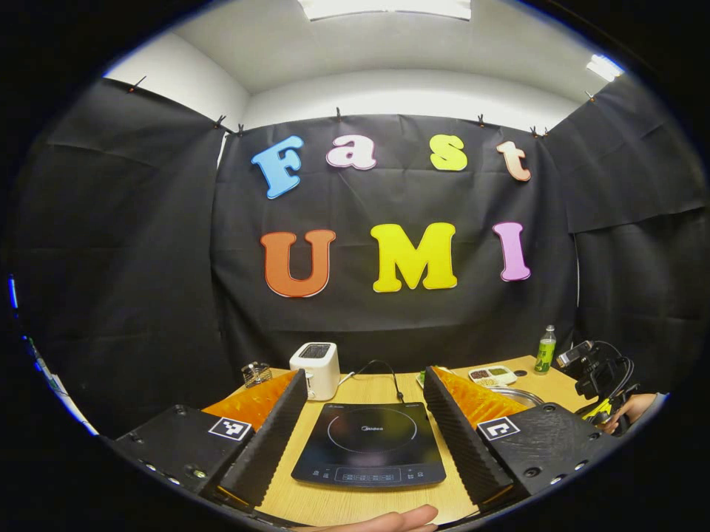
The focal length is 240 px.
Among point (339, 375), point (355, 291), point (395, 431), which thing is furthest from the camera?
point (355, 291)

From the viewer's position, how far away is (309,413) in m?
0.486

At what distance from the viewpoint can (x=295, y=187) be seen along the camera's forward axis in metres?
0.929

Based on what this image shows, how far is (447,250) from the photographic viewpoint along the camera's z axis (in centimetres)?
87.9

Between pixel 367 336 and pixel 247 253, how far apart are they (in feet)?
2.041

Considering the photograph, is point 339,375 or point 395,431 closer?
point 395,431

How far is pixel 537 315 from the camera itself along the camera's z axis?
770 mm

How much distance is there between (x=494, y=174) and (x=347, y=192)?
0.681 m

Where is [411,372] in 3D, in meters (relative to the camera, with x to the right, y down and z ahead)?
(0.221, 0.484, 0.840)

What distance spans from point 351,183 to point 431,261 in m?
0.481

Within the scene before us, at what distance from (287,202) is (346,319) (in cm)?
59.0

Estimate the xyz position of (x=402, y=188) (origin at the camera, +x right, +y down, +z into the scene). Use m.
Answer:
(0.192, -0.366, 0.910)

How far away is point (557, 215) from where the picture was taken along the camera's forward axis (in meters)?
0.788

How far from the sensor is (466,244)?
87.1 cm

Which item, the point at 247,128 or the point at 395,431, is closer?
the point at 395,431

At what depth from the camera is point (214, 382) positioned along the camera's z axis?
75.5cm

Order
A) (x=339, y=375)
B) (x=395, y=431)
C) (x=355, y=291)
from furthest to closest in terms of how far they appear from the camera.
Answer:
(x=355, y=291) → (x=339, y=375) → (x=395, y=431)

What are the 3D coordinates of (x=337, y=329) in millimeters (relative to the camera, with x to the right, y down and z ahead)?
(-70, 282, 888)

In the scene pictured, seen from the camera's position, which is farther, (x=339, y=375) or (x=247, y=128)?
(x=247, y=128)

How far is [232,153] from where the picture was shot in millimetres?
919

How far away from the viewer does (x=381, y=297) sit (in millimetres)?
888

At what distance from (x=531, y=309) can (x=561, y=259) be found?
0.310 m

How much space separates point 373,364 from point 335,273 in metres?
0.437
